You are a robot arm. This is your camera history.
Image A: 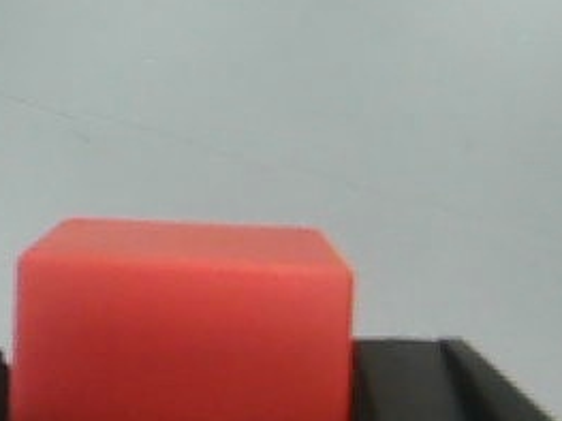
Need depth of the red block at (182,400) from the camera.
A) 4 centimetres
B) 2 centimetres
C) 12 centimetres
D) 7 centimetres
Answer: C)
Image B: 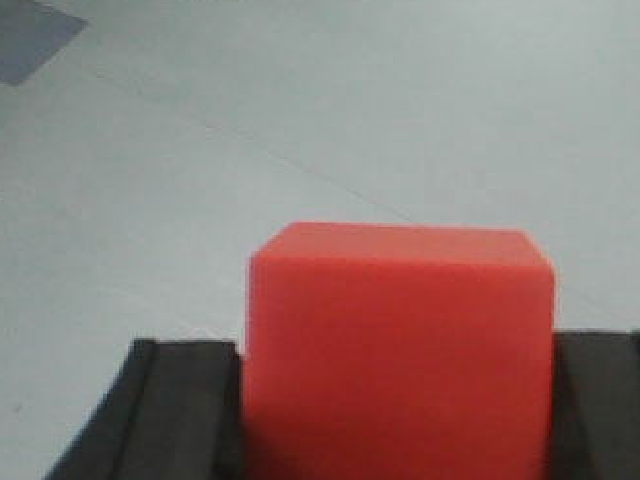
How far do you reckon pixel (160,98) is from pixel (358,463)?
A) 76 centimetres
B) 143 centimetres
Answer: B)
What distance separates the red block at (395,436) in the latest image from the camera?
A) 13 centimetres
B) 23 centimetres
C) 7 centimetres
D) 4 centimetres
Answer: A)
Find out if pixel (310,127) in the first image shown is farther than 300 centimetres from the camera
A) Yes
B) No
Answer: B)
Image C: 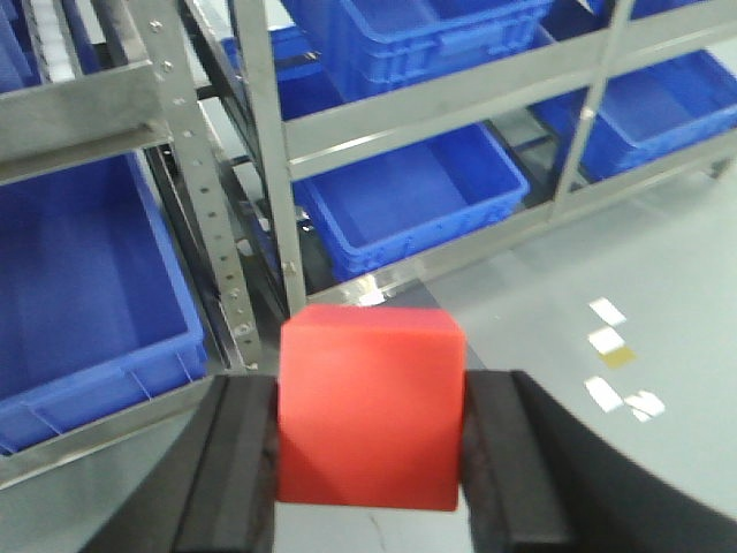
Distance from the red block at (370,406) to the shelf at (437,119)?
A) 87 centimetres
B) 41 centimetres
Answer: A)
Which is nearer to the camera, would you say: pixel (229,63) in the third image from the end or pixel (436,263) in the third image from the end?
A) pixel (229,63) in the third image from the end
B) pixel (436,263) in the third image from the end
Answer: B)
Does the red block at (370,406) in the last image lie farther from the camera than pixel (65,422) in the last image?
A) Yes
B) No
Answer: B)
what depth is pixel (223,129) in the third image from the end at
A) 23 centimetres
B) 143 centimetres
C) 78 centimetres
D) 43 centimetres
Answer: B)
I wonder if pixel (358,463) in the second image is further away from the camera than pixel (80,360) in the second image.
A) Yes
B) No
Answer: B)
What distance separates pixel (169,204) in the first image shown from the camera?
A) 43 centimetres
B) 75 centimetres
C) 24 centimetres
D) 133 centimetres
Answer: D)
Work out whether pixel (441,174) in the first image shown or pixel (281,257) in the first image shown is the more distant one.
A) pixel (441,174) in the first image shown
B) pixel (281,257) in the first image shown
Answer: A)
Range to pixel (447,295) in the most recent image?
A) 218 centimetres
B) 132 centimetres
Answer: B)
